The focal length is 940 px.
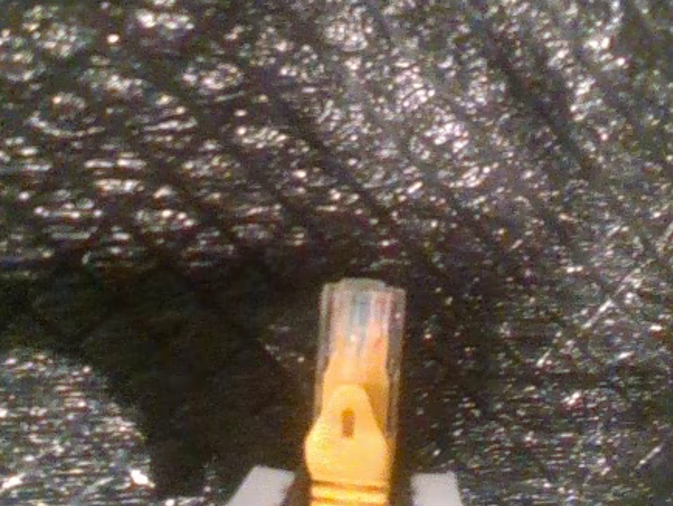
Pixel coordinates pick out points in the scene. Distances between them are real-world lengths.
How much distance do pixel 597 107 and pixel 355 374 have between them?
5.2 cm

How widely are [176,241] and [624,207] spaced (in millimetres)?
67

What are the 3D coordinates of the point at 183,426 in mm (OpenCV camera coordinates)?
(-23, 26, 141)

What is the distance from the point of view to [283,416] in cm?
14.4

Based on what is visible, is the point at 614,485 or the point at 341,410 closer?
the point at 341,410

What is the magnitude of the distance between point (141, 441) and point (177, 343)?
17 millimetres

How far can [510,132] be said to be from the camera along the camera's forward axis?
0.449 ft

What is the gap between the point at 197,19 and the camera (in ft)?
0.410

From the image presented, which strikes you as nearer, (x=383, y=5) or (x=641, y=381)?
(x=383, y=5)

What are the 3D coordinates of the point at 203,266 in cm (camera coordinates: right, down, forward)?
(-1.9, 0.2, 13.5)

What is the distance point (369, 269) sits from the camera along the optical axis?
140 millimetres

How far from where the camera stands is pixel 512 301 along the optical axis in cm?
14.5

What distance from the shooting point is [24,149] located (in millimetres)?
126

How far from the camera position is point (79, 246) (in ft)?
0.431

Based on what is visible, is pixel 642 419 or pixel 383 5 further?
pixel 642 419

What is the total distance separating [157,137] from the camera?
5.07 inches

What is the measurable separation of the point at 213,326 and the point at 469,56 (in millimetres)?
53

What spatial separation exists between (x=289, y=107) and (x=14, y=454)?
0.210 ft

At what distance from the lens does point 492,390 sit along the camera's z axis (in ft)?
0.490

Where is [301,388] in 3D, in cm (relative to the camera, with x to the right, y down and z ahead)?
(-0.5, 2.1, 14.3)
